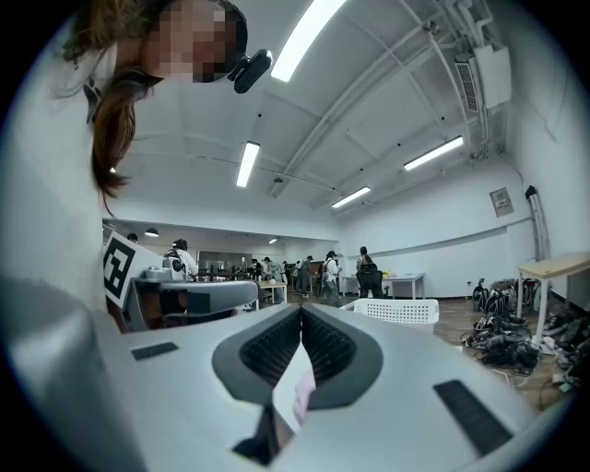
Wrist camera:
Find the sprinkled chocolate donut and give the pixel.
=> Not visible
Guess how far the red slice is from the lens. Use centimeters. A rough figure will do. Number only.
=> No red slice visible
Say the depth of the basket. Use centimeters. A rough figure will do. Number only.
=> 53
